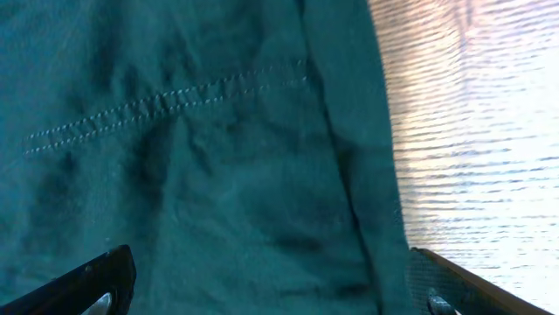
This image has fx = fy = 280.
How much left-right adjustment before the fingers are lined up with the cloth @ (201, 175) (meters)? 0.043 meters to the left
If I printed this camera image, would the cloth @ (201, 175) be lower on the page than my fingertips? no
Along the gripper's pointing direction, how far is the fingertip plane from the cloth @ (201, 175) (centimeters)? 6.9 centimeters
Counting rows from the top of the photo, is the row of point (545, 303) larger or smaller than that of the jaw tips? larger
